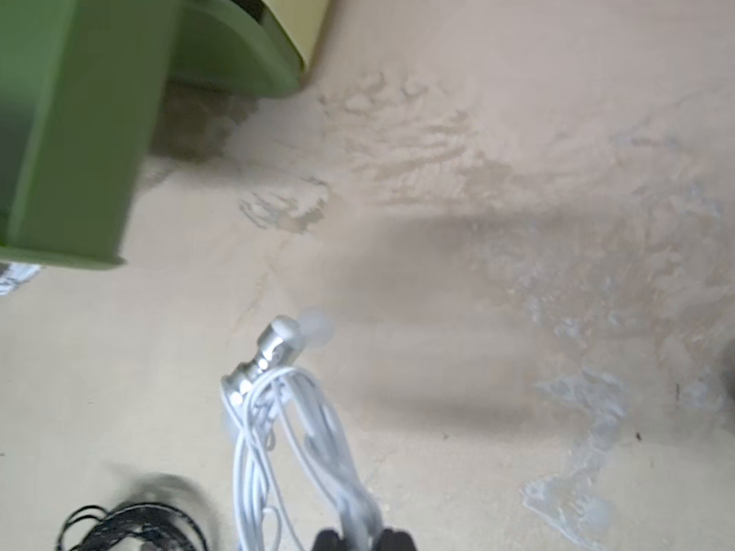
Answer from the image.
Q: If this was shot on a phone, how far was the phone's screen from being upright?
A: 70°
